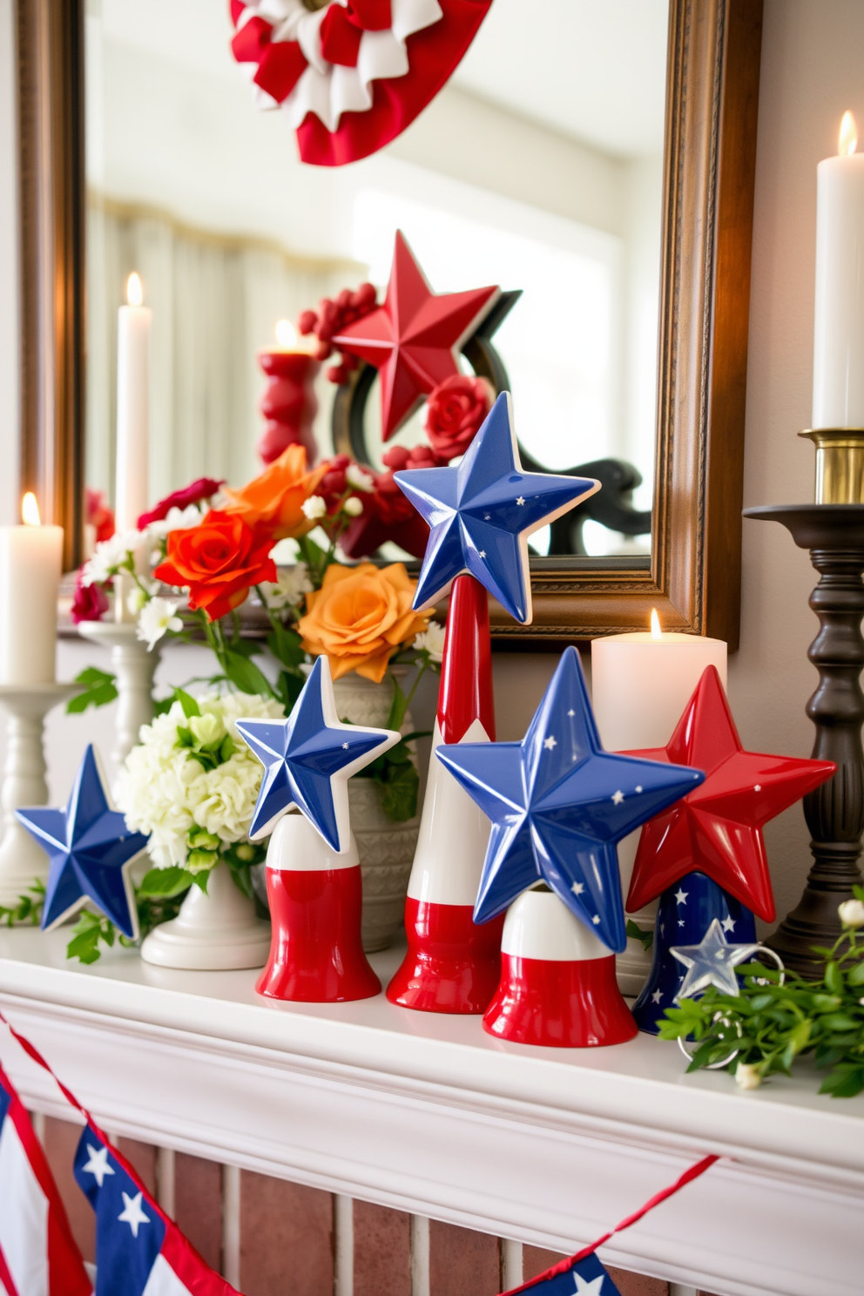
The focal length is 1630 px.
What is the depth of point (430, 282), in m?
1.144
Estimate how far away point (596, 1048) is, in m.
0.882
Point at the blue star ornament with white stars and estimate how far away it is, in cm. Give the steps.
Location: (561, 806)
Edge pixels: (563, 653), (610, 948)
Size in the image = √((610 − 563)² + (948 − 653)²) = 299 px
Physical size ≈ 16.0 cm
Depth = focal length × physical size ÷ size in the image = 1630 × 16.0 ÷ 299 = 87.2 cm
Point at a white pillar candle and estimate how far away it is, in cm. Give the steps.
Location: (132, 407)
Edge pixels: (130, 529), (135, 275)
Size in the image = √((135 − 130)² + (529 − 275)²) = 254 px
Physical size ≈ 18.4 cm
Depth = focal length × physical size ÷ size in the image = 1630 × 18.4 ÷ 254 = 118.1 cm
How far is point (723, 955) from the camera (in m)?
0.868
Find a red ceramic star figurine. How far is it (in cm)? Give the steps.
Location: (719, 806)
Edge pixels: (701, 871), (714, 666)
Size in the image = √((714 − 701)² + (871 − 666)²) = 205 px
Physical size ≈ 11.2 cm
Depth = focal length × physical size ÷ size in the image = 1630 × 11.2 ÷ 205 = 89.1 cm
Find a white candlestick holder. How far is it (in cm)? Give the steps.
Location: (127, 680)
Edge pixels: (116, 777), (118, 622)
Size in the image = √((118 − 116)² + (777 − 622)²) = 155 px
Physical size ≈ 11.2 cm
Depth = focal length × physical size ÷ size in the image = 1630 × 11.2 ÷ 155 = 117.8 cm
